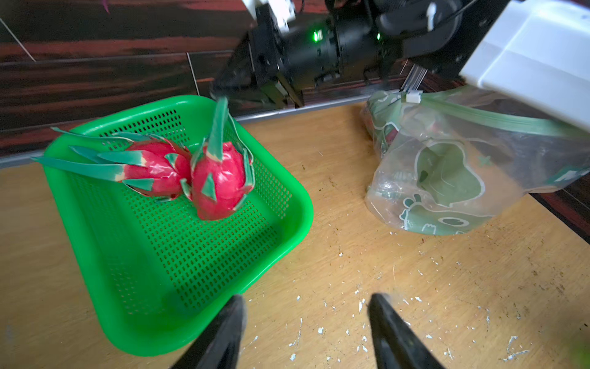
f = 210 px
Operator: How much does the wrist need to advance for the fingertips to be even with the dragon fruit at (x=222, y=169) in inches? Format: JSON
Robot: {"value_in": 8.2}
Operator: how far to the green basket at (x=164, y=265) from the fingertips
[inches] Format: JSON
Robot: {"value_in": 12.5}
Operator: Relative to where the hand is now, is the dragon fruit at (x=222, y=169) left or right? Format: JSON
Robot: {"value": "left"}
